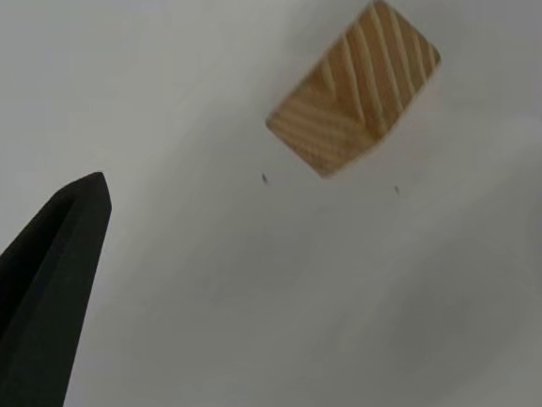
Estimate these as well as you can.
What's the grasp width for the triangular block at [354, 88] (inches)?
1.0 inches.
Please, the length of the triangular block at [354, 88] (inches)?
1.9 inches.
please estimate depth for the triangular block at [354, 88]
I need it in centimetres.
15.4 centimetres.
